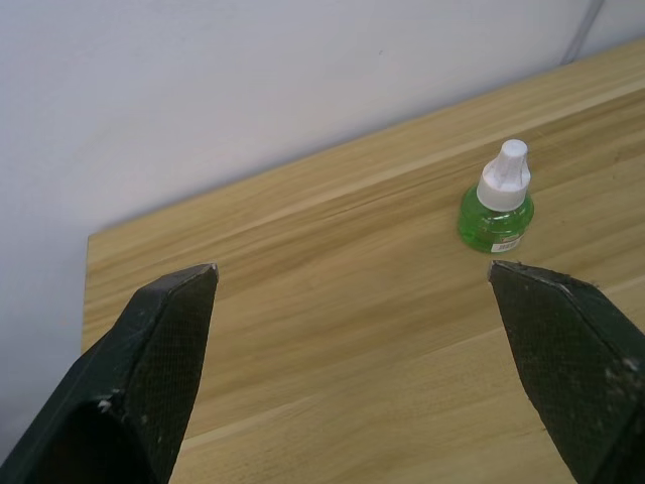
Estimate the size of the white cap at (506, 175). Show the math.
Real size ≈ 4.5 cm
Edges: (495, 211), (518, 140)
Size in pixels = sqrt((518 - 495)^2 + (211 - 140)^2) = 75 px
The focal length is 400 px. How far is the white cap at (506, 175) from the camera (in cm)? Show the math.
Distance = focal length * real size / size in pixels = 400 * 4.5 / 75 = 24.0 cm
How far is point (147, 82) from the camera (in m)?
0.260
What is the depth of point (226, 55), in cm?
26.2
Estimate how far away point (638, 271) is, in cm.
24.0
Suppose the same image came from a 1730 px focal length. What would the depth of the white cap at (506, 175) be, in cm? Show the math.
Distance = focal length * real size / size in pixels = 1730 * 4.5 / 75 = 103.8 cm
